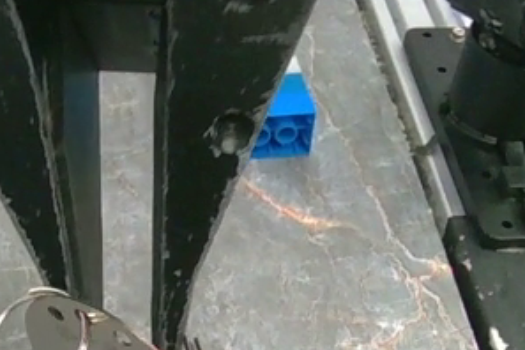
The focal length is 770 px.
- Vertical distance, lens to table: 0.31 m
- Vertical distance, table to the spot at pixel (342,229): 0.00 m
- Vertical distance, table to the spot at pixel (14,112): 0.23 m
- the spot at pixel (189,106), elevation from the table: 0.23 m
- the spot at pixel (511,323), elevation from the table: 0.00 m
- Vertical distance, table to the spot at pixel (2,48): 0.24 m
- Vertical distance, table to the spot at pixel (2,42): 0.24 m
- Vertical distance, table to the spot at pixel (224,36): 0.24 m
